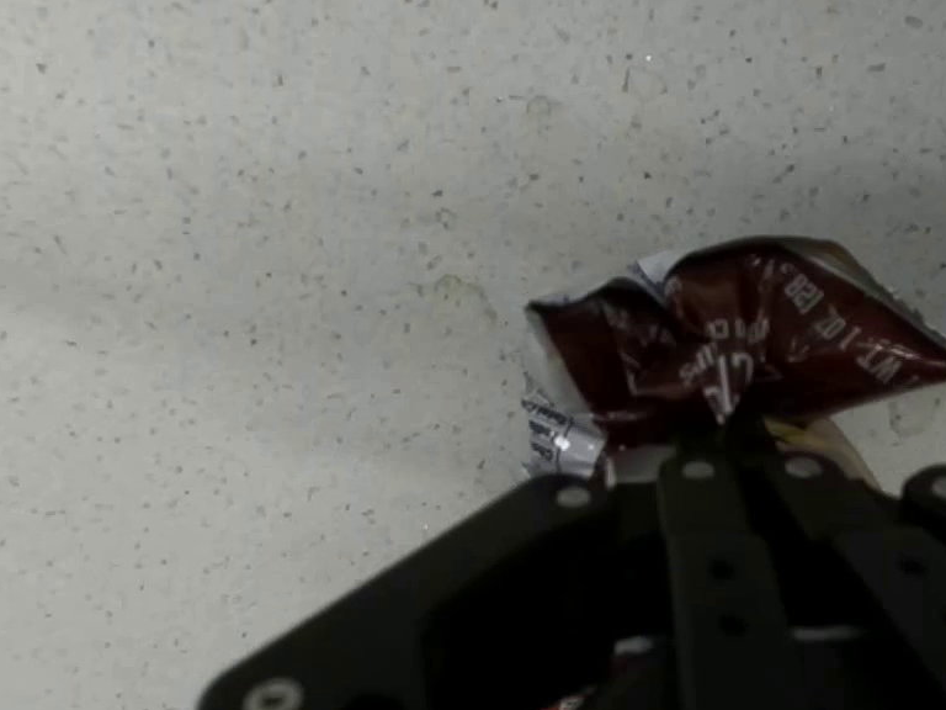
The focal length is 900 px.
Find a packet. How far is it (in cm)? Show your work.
Location: (756, 330)
Edge pixels: (737, 239), (771, 415)
Size in the image = sqrt((771 - 737)**2 + (415 - 239)**2) = 179 px
Actual size ~ 3.0 cm
Depth = focal length * actual size / size in the image = 900 * 3.0 / 179 = 15.1 cm
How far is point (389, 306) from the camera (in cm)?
26.6
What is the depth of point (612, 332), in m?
0.150
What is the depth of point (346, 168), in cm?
24.8
